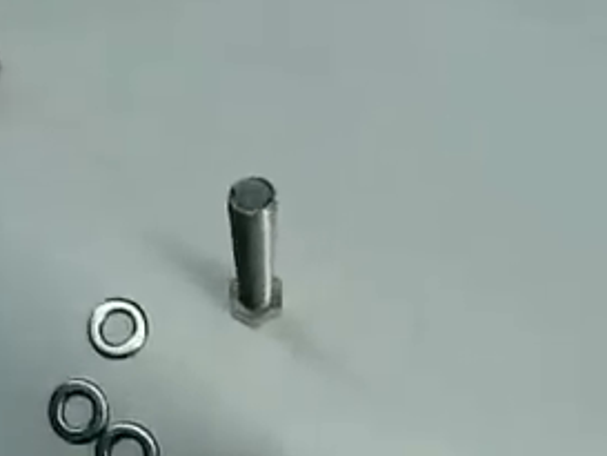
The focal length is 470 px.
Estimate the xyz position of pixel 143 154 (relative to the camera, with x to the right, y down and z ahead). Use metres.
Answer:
(-0.058, -0.028, 0.166)

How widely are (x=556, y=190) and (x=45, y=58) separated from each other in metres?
0.235

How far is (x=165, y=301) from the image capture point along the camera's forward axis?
13.9 cm

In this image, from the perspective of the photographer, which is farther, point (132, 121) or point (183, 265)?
point (132, 121)

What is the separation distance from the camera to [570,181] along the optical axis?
7.08 inches

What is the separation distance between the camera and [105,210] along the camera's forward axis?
0.503 feet

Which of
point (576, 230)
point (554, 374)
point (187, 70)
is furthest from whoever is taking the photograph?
point (187, 70)

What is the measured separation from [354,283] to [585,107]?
165 millimetres

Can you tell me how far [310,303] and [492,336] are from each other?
2.42 inches

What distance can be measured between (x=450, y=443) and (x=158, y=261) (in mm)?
108

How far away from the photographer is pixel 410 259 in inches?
6.05

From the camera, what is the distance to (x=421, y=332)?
0.142 metres

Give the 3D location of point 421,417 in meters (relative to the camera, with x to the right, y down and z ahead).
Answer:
(0.036, 0.055, 0.129)

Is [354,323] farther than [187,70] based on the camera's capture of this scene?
No

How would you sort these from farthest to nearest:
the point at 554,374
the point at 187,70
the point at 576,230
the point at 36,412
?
the point at 187,70
the point at 576,230
the point at 554,374
the point at 36,412

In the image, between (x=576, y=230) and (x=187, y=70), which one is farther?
(x=187, y=70)

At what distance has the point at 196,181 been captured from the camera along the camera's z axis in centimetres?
16.1

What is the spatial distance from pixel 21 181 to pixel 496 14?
0.834 ft

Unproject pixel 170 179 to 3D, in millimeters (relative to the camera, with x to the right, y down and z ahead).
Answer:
(-46, -18, 161)

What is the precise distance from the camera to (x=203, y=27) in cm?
20.3

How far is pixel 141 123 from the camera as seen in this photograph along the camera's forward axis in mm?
173

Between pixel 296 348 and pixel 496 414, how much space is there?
0.068 meters

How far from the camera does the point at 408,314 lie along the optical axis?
0.473 feet
